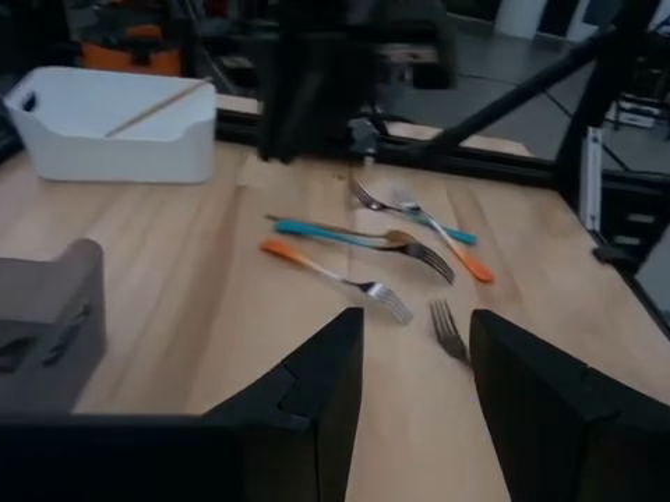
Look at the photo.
- Need depth of point <507, 260> from the camera. Roughly is fine.
- Around 511 millimeters.
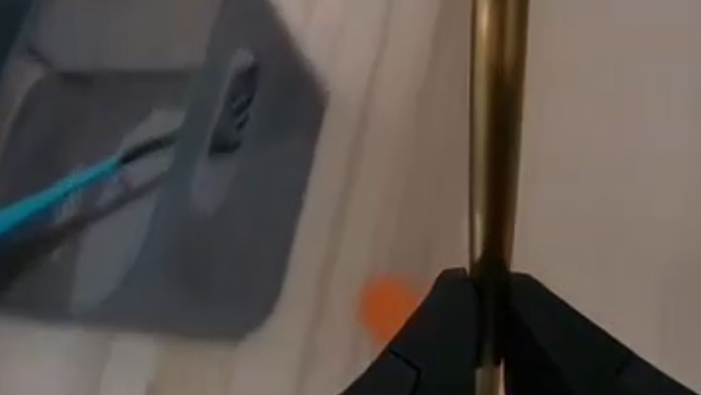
- Need depth of point <391, 42> from the camera. Roughly is fine.
- Around 274 millimeters.
